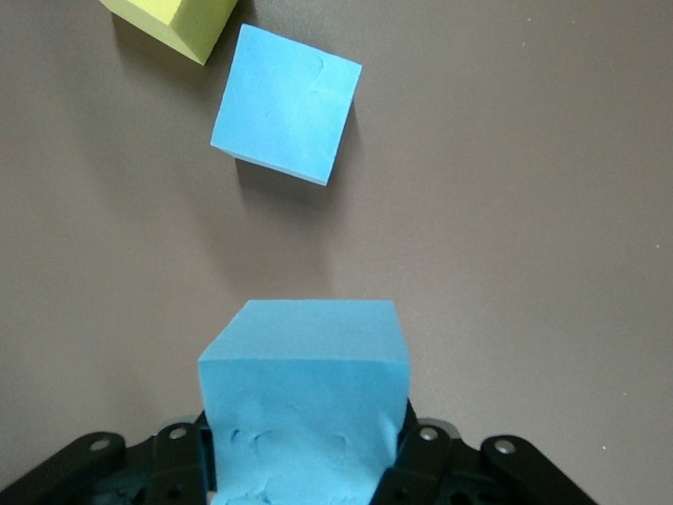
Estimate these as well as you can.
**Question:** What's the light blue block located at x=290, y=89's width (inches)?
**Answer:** about 2 inches

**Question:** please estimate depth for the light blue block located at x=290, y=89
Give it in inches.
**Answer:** about 8 inches

